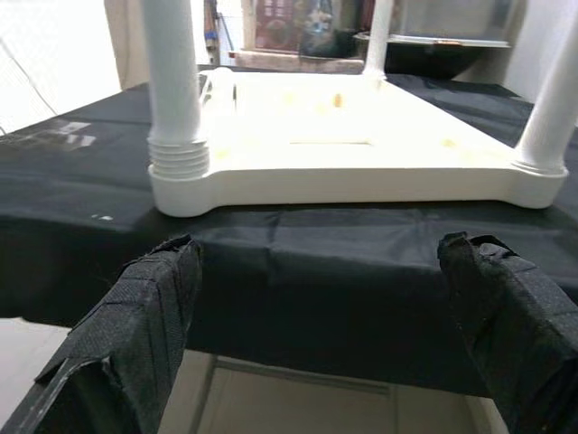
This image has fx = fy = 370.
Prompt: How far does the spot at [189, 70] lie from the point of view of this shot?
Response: About 10.1 inches

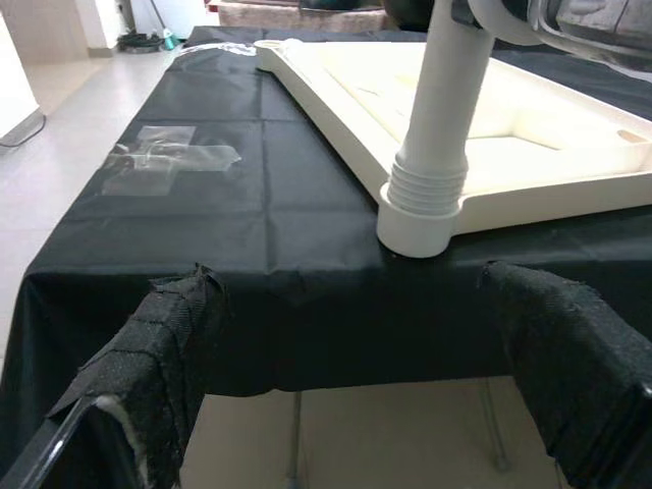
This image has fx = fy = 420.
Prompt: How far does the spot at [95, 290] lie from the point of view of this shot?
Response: About 9.8 inches

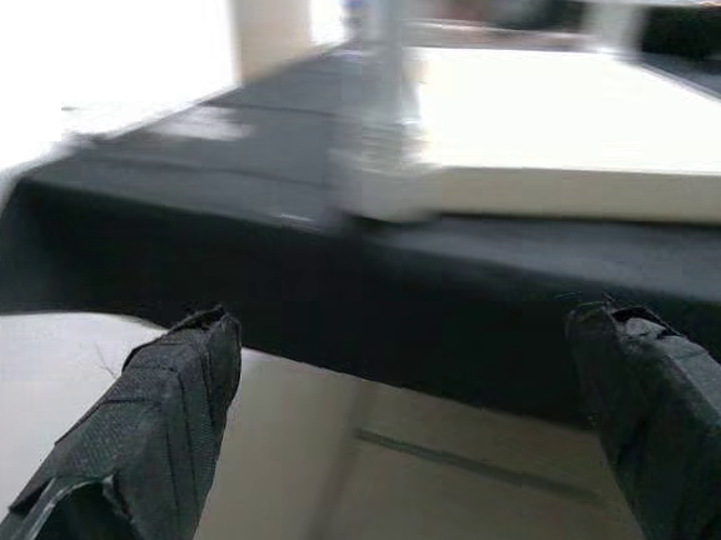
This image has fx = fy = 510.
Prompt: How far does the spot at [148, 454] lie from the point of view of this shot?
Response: About 2.5 inches

